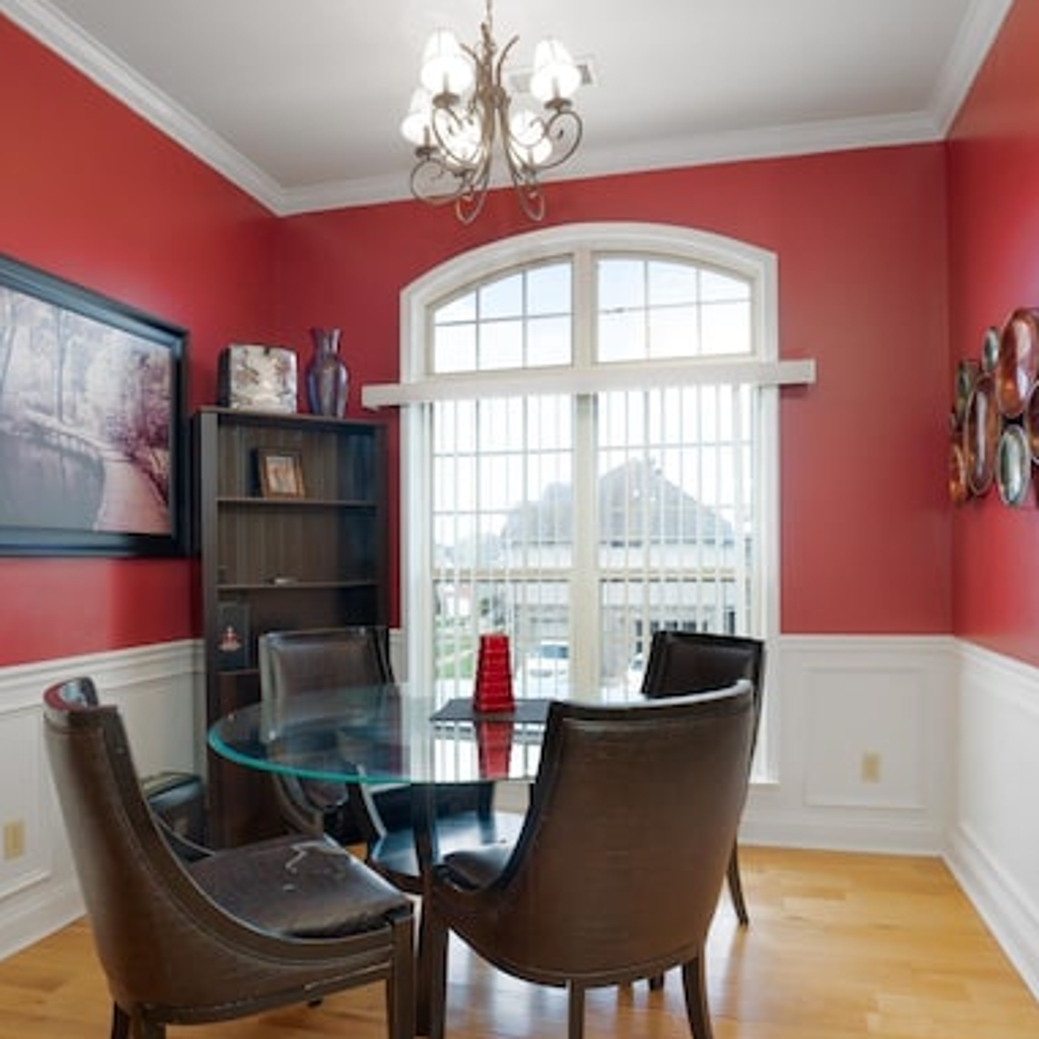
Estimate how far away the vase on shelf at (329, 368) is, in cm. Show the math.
Opposite edges: (329, 327), (329, 418)
Actual size ≈ 40.0 cm
Size in pixels = 418 - 327 = 91 px
Focal length ≈ 800 px
Depth = focal length * actual size / size in pixels = 800 * 40.0 / 91 = 351.6 cm
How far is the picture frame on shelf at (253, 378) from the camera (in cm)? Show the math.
Opposite edges: (217, 378), (299, 378)
Actual size ≈ 33.8 cm
Size in pixels = 299 - 217 = 82 px
Depth = focal length * actual size / size in pixels = 800 * 33.8 / 82 = 329.8 cm
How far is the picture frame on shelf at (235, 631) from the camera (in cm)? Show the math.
Opposite edges: (227, 600), (234, 670)
Actual size ≈ 28.2 cm
Size in pixels = sqrt((234 - 227)^2 + (670 - 600)^2) = 70 px
Depth = focal length * actual size / size in pixels = 800 * 28.2 / 70 = 322.3 cm
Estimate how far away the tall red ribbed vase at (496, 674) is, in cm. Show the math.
Opposite edges: (494, 631), (493, 716)
Actual size ≈ 24.4 cm
Size in pixels = sqrt((494 - 493)^2 + (716 - 631)^2) = 85 px
Depth = focal length * actual size / size in pixels = 800 * 24.4 / 85 = 229.6 cm
